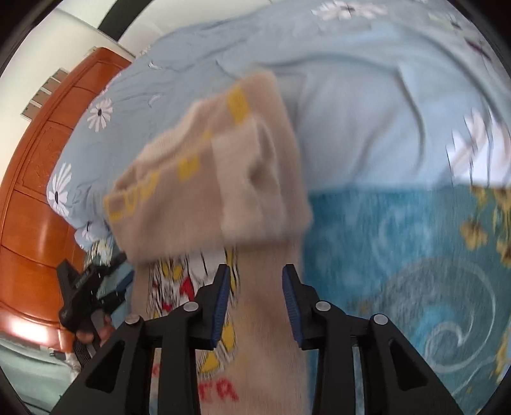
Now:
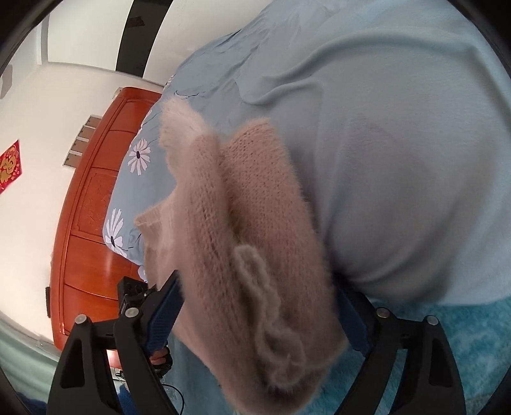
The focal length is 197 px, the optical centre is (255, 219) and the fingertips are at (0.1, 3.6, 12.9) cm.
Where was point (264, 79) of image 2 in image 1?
[255, 62]
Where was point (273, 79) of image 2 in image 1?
[264, 65]
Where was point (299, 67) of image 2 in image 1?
[289, 61]
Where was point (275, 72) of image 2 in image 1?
[266, 59]
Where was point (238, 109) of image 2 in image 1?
[222, 82]
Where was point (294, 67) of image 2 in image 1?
[285, 60]
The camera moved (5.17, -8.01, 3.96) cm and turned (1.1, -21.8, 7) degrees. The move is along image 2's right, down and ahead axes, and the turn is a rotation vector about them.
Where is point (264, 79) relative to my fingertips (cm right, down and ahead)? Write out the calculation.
Same point in image 1: (255, 62)
Lens distortion: too large to triangulate
Estimated depth ≈ 19.7 cm
Right of the camera ≈ 1.1 cm
Down from the camera ≈ -17.3 cm
Offset = (right, down, depth) - fingertips = (1.1, -17.3, 19.7) - (0.1, 3.6, 12.9) = (1.0, -20.9, 6.8) cm
Would the fingertips close on that exact spot? no
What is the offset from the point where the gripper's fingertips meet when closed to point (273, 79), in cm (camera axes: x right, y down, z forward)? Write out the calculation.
Same point in image 1: (264, 65)
Lens distortion: too large to triangulate
Estimated depth ≈ 17.6 cm
Right of the camera ≈ 2.1 cm
Down from the camera ≈ -15.3 cm
Offset = (right, down, depth) - fingertips = (2.1, -15.3, 17.6) - (0.1, 3.6, 12.9) = (2.0, -18.9, 4.7) cm
Would the fingertips close on that exact spot? no
